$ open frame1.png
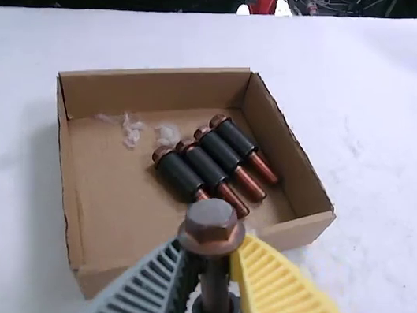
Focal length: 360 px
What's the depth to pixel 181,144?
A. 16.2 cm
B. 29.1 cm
B.
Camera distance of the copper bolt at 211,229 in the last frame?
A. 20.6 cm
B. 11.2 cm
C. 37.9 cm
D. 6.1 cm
B.
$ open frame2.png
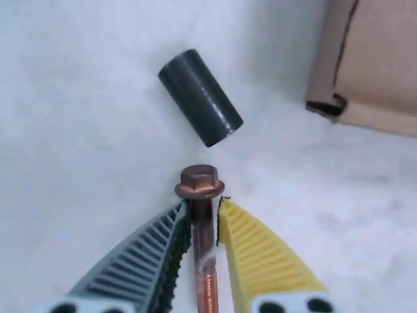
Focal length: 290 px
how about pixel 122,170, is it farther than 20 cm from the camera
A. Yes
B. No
B.
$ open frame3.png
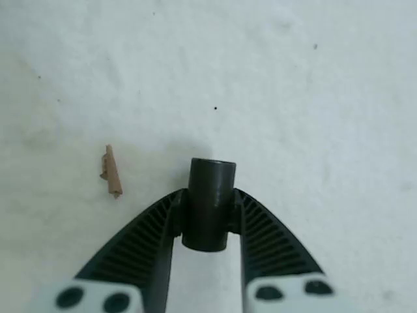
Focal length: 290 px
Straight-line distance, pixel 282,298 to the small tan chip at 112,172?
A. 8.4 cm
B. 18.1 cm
A.
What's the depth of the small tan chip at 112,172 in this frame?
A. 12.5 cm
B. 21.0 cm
A.
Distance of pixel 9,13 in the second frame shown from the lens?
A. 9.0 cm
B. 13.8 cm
B.
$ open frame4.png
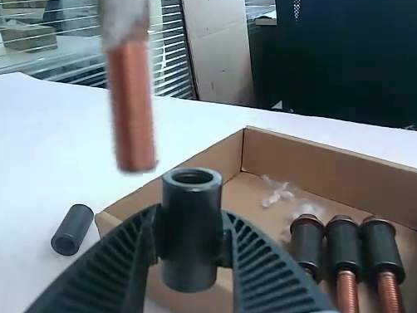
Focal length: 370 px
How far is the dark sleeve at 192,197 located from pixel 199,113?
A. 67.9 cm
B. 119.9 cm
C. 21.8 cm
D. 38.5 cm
D.
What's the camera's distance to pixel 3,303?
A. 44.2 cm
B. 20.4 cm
B.
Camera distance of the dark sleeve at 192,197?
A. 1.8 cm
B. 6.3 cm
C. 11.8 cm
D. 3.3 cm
C.
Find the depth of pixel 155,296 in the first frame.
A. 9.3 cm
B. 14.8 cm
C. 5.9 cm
A.
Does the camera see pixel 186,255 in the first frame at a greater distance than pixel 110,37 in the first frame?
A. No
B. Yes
A.
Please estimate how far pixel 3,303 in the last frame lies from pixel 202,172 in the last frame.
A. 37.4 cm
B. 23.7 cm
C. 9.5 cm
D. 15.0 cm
D.
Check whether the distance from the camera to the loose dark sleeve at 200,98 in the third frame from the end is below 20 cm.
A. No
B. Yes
B.
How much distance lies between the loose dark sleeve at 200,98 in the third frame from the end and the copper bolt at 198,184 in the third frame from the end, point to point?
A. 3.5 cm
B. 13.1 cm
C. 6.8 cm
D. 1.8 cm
A.
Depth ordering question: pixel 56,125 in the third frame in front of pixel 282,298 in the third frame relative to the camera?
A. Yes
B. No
B.
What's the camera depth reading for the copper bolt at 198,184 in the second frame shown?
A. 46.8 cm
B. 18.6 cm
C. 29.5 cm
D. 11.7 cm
D.
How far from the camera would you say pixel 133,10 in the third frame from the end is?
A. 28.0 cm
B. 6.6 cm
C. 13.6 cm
C.
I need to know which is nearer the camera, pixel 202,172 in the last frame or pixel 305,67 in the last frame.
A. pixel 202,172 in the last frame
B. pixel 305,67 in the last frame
A.
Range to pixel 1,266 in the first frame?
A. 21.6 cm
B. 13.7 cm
A.
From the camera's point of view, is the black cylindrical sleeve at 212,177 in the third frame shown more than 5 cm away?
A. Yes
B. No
A.
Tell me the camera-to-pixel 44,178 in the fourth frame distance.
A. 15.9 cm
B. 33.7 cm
B.
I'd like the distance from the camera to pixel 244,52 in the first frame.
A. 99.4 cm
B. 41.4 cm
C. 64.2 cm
B.
